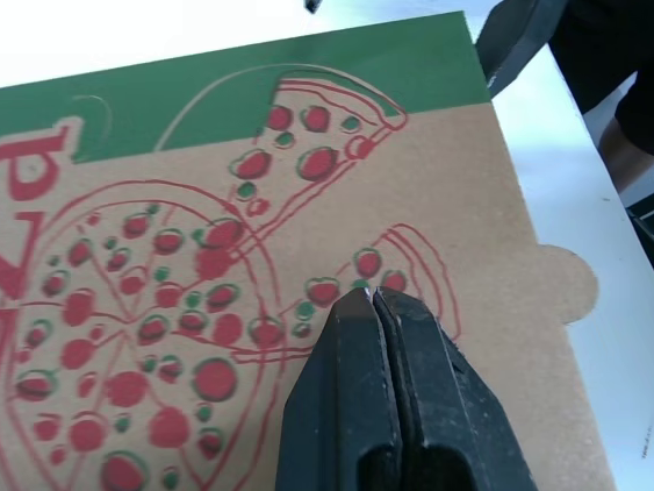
**Could you estimate how far the surface at (x=34, y=349) is from the camera in inches? Format: JSON**
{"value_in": 4.5}

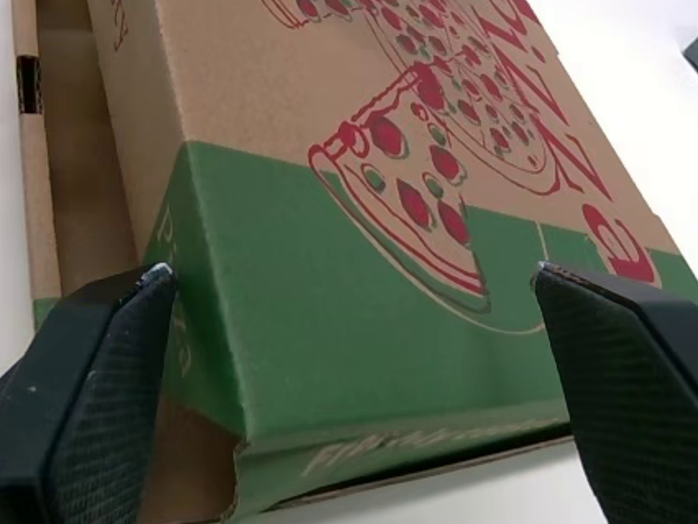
**Could you estimate how far the surface at (x=406, y=64) is from the camera in inches? Format: JSON**
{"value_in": 6.9}

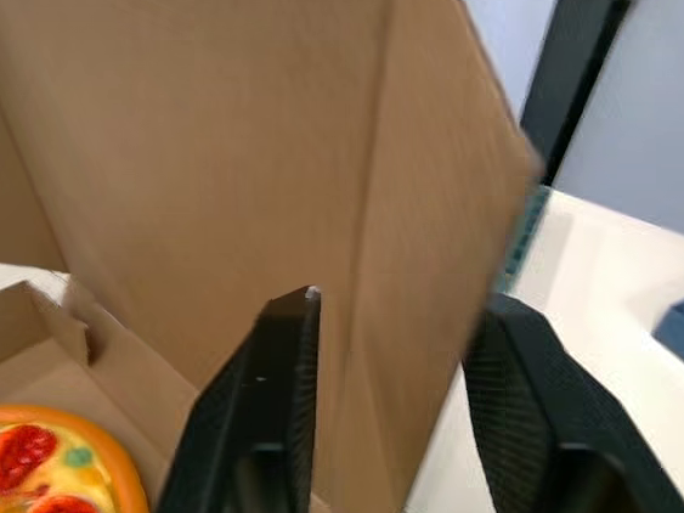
**Could you estimate how far the surface at (x=74, y=441) is from the camera in inches? Format: JSON**
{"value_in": 9.5}

